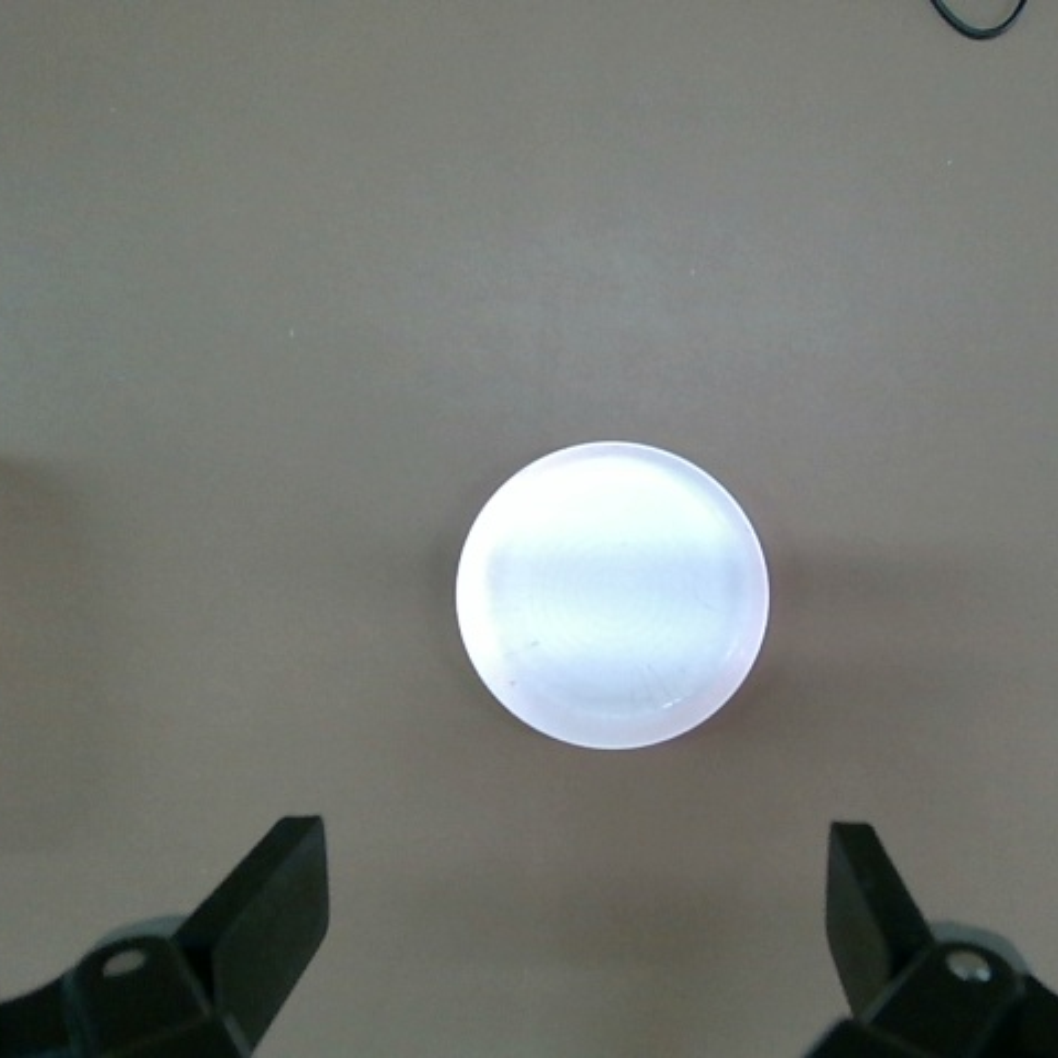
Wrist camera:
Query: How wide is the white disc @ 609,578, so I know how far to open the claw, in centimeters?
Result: 18.5
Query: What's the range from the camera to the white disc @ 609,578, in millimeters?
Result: 518
